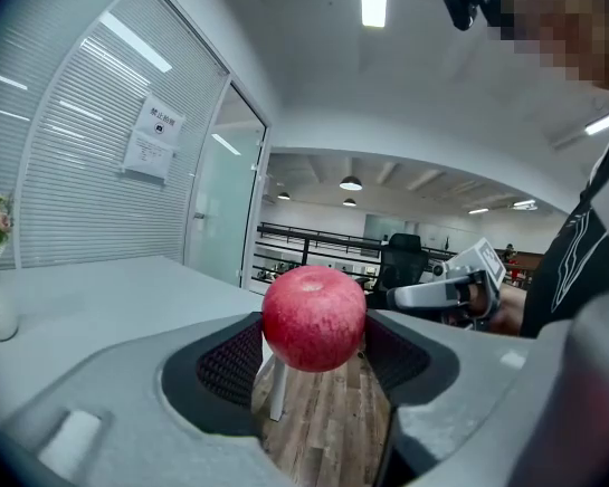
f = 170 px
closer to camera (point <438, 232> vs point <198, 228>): point <198, 228>
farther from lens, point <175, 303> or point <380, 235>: point <380, 235>
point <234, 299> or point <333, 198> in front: point <234, 299>
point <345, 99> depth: 1.83 metres
